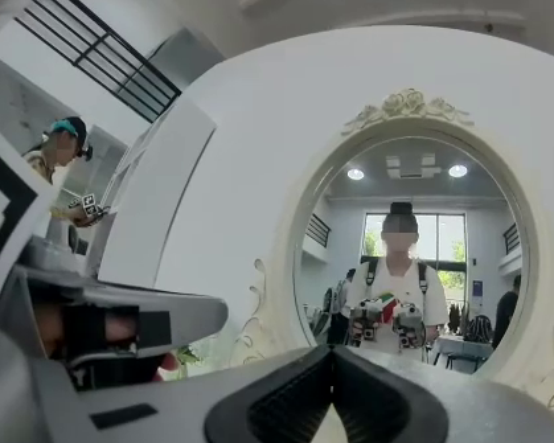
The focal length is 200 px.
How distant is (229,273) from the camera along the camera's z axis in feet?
1.718

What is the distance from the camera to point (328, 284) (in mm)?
365

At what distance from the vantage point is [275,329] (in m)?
0.357

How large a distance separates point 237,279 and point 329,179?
0.335 metres

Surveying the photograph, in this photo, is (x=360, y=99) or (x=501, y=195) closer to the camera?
(x=501, y=195)

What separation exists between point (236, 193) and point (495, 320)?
0.720 metres

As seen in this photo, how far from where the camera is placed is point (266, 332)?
374 mm

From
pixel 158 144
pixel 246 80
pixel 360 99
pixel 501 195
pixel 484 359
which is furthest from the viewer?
pixel 246 80

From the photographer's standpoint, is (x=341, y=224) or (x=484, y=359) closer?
(x=484, y=359)

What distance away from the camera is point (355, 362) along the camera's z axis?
0.071 meters

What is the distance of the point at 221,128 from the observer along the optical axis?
1.053m

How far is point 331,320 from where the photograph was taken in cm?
33.0

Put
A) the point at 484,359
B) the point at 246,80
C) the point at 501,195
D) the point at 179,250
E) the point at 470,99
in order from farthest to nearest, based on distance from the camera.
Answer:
1. the point at 246,80
2. the point at 179,250
3. the point at 470,99
4. the point at 501,195
5. the point at 484,359

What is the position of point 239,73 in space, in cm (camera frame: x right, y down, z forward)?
(-35.1, -118.6, 148.9)

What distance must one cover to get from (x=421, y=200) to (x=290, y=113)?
550mm

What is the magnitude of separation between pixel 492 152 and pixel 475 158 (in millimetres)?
52

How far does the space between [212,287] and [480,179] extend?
2.316 ft

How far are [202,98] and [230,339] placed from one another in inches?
81.39

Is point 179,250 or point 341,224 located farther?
point 179,250

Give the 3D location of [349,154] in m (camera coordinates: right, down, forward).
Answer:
(0.171, -0.170, 0.459)

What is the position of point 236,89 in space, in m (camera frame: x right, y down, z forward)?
(-0.311, -0.887, 1.282)

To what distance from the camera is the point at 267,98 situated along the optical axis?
0.874 meters

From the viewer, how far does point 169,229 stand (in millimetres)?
935
